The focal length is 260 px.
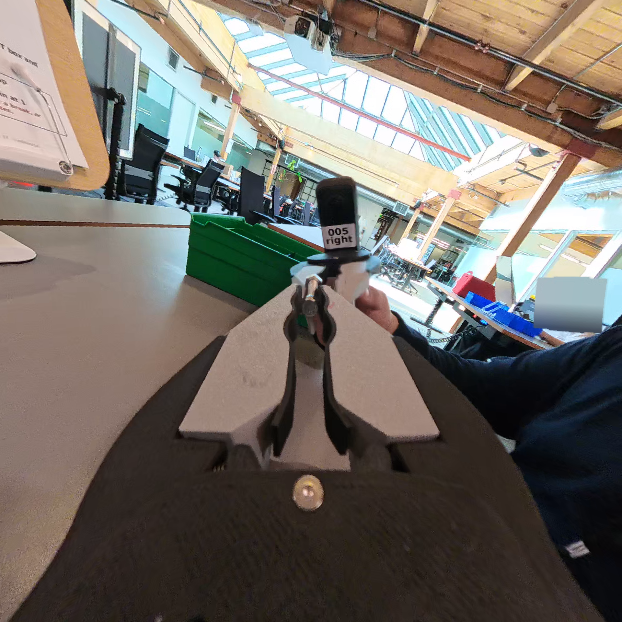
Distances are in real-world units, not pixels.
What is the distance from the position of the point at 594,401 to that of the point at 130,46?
1.271 m

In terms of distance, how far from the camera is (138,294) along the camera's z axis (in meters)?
0.337

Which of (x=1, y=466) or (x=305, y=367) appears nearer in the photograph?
(x=1, y=466)

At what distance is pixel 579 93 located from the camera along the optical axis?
123.77 inches

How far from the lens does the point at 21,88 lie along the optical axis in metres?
0.253

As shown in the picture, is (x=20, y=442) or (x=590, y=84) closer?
(x=20, y=442)

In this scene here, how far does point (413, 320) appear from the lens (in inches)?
166.16

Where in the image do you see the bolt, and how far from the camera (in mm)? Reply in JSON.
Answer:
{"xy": [311, 293], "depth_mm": 138}

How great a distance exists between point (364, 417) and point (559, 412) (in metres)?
0.400

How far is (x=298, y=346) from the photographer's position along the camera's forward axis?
1.251 feet

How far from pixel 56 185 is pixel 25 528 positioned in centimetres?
31.9

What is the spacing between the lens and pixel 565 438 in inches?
11.46

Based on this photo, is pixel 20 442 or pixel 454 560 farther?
pixel 20 442

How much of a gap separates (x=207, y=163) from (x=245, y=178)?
166.1cm

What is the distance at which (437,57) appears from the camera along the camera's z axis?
330.4 cm

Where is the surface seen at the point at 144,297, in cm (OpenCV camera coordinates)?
(-21.4, -1.7, 33.5)

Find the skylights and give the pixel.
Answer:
(387,101)

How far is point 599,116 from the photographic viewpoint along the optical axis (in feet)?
10.428

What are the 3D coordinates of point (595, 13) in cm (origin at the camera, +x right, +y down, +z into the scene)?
(260.0, -272.1, 238.7)
